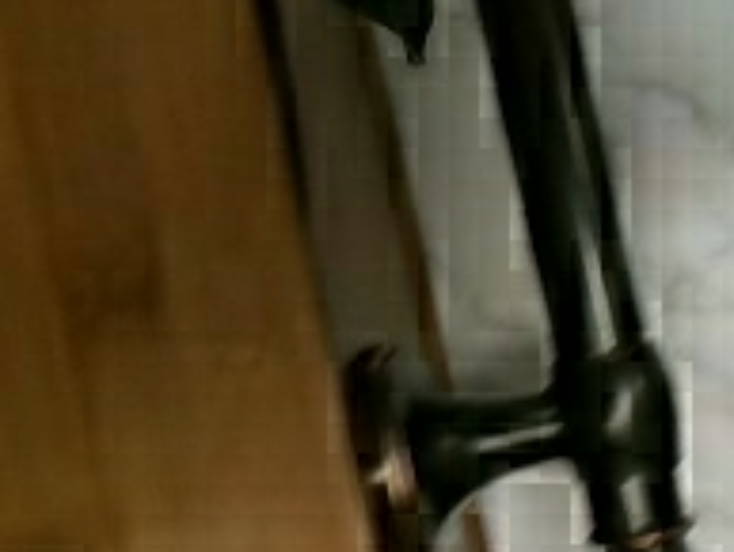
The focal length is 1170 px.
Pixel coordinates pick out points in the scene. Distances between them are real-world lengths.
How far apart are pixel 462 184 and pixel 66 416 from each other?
15.0 cm

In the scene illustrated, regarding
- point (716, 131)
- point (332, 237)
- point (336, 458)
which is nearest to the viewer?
point (336, 458)

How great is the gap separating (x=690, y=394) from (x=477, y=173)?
0.291 ft

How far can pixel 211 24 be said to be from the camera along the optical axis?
22.5cm

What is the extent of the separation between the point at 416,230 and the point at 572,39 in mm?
99

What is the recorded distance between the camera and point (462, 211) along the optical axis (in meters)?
0.343

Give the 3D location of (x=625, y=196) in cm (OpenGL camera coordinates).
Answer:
(7.4, 2.3, -33.2)

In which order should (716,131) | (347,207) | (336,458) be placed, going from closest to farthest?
(336,458) < (347,207) < (716,131)

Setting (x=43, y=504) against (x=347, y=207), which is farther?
(x=347, y=207)

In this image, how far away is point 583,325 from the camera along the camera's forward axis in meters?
0.252

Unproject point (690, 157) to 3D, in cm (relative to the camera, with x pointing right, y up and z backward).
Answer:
(9.2, 3.4, -32.7)

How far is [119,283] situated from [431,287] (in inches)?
5.14

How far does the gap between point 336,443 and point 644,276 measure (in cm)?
14.3

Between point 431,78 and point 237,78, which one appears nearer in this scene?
point 237,78

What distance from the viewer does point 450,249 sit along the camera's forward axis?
343mm

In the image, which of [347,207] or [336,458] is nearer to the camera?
[336,458]

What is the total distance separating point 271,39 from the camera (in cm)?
22.8

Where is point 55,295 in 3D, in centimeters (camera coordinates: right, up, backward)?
(-5.9, -0.4, -23.2)

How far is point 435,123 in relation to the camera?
345mm

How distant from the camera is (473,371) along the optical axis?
13.43 inches

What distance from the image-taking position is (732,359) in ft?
1.066

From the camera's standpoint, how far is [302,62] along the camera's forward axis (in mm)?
254

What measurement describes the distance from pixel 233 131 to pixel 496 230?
0.436 feet
